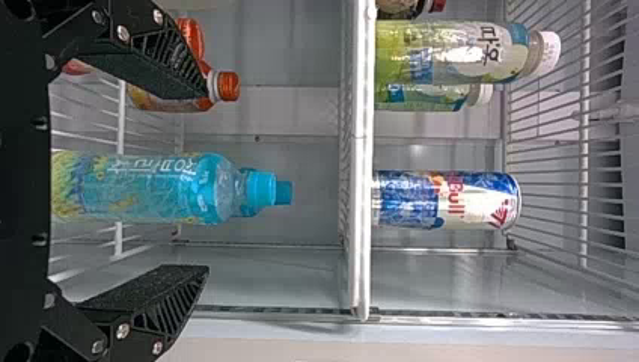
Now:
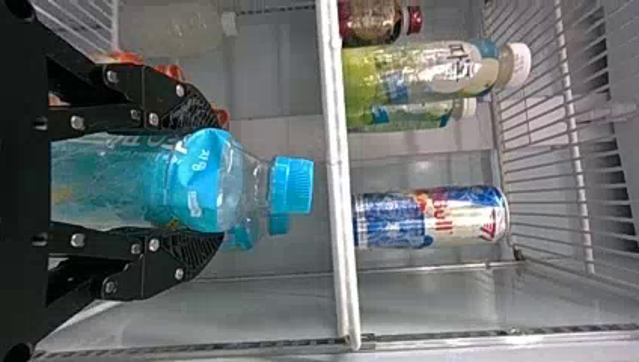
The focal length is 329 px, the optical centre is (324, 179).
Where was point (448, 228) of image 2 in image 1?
[460, 212]
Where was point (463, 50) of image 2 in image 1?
[494, 33]
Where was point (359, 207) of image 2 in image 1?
[375, 183]
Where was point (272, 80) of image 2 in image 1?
[283, 47]
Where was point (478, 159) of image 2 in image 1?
[482, 147]
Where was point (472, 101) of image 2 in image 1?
[489, 88]
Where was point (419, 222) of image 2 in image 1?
[433, 203]
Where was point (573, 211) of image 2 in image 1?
[568, 207]
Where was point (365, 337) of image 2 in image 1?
[371, 309]
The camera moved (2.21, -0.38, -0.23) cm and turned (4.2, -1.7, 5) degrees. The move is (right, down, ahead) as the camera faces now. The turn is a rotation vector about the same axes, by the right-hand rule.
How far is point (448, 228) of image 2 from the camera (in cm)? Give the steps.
Same point in image 1: (460, 212)
Lens distortion: small
With the camera's turn undone = (460, 212) rotated by (-4.2, 1.7, -5) degrees = (476, 224)
Disparity in x = 476 − 448 = 28 px
Pixels from centre = 476 − 324 = 152 px
Depth = (focal length × move right − pixels from centre × move ahead) ÷ disparity = (329 × 2.21 − 152 × (-0.23)) ÷ 28 = (727.09 − (-34.96)) ÷ 28 = 762.05 ÷ 28 = 27.2 cm
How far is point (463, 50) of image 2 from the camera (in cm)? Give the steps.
Same point in image 1: (494, 33)
Lens distortion: small
With the camera's turn undone = (494, 33) rotated by (-4.2, 1.7, -5) degrees = (489, 45)
Disparity in x = 489 − 463 = 26 px
Pixels from centre = 489 − 324 = 165 px
Depth = (focal length × move right − pixels from centre × move ahead) ÷ disparity = (329 × 2.21 − 165 × (-0.23)) ÷ 26 = (727.09 − (-37.95)) ÷ 26 = 765.04 ÷ 26 = 29.4 cm
